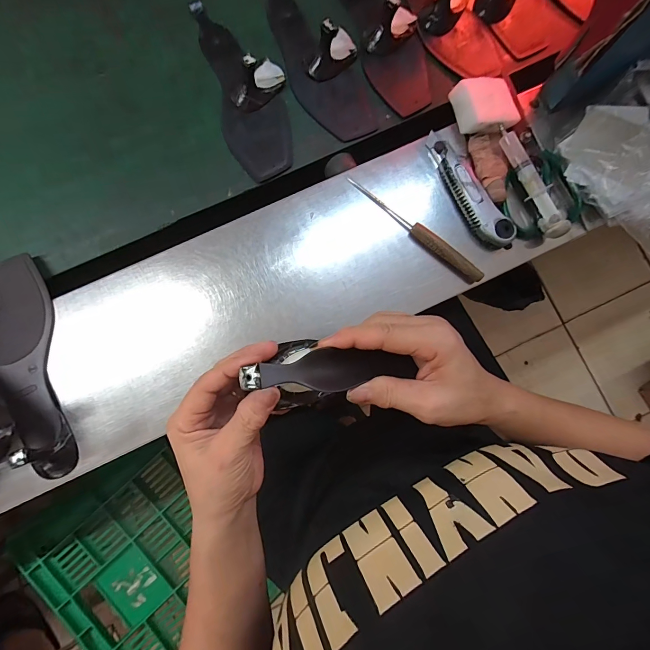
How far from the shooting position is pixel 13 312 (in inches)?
15.60

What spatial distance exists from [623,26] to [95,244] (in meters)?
0.612

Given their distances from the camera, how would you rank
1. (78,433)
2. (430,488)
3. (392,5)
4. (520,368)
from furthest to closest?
(520,368) > (392,5) > (78,433) > (430,488)

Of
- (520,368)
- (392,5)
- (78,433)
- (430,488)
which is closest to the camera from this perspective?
(430,488)

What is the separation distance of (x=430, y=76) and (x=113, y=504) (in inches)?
32.53

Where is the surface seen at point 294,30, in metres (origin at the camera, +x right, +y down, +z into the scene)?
(-0.041, -0.397, 0.467)

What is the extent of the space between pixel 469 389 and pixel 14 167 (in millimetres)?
575

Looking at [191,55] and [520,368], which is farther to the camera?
[520,368]

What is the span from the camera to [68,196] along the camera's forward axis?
0.434 m

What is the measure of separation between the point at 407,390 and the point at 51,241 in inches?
18.02

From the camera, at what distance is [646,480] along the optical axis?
0.691ft

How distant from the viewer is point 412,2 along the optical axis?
49.0cm

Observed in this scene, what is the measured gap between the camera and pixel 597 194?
415 millimetres

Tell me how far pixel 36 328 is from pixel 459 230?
512mm

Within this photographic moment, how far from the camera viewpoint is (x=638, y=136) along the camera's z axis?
1.315 ft

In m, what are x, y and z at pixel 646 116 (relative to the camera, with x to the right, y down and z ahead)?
(0.382, -0.248, 0.412)

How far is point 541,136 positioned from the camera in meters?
0.453

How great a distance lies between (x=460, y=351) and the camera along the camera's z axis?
24.7cm

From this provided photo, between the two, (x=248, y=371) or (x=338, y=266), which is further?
(x=338, y=266)

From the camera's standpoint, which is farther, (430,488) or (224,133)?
(224,133)

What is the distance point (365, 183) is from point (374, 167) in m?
0.025

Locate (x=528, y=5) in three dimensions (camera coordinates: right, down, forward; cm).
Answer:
(28.4, -44.7, 48.5)

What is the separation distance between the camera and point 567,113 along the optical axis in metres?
0.439
